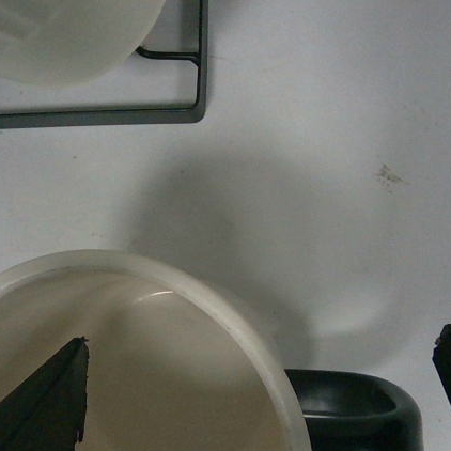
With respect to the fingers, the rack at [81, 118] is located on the left.
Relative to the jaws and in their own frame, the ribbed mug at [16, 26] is 0.047 metres to the left, 0.065 metres up and 0.019 metres forward.
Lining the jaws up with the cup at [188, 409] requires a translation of 0.016 metres to the left and 0.067 metres down.
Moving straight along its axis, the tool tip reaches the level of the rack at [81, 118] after 0.116 metres.
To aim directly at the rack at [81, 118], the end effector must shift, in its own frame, up.
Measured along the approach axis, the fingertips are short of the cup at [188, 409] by 0.034 metres.
